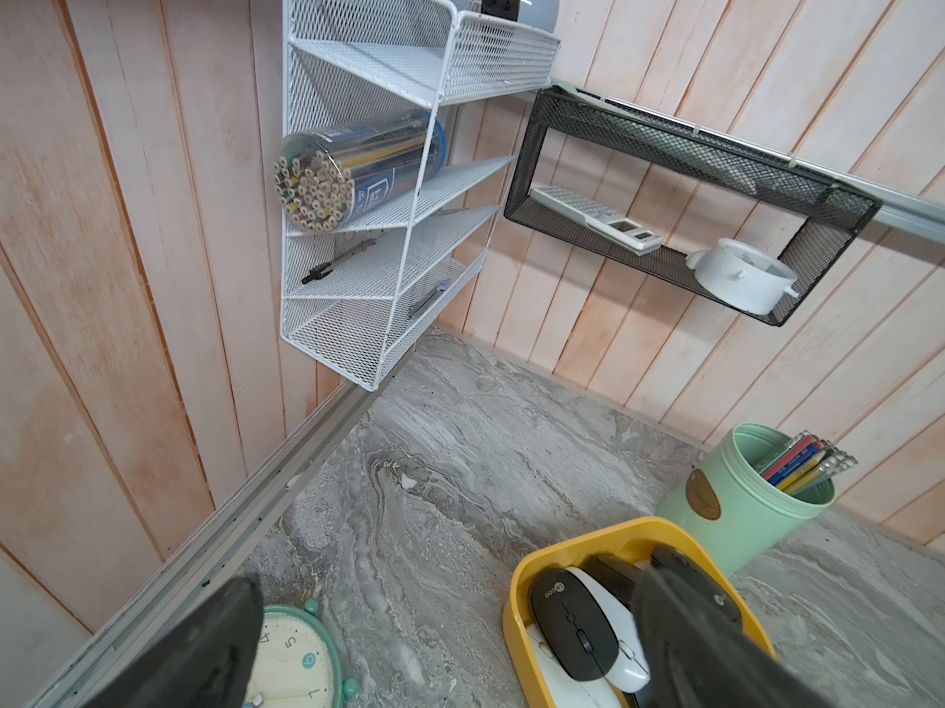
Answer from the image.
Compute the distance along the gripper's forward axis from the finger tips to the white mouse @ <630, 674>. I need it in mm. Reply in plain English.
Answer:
The forward offset of the white mouse @ <630, 674> from the gripper's fingertips along the gripper's axis is 134 mm.
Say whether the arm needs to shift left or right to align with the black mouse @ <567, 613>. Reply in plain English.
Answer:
Relative to my fingers, the black mouse @ <567, 613> is on my right.
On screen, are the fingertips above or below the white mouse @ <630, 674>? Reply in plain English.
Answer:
In the photo, the fingertips are above the white mouse @ <630, 674>.
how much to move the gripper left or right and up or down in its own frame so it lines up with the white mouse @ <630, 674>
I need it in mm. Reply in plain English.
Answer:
The alignment correction needed for the white mouse @ <630, 674> in gripper coordinates is 162 mm right and 305 mm down.
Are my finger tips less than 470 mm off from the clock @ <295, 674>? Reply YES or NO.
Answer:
YES
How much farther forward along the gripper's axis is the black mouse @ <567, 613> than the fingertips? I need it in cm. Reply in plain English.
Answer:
The remaining forward travel before the fingers are even with the black mouse @ <567, 613> is 17.3 cm.
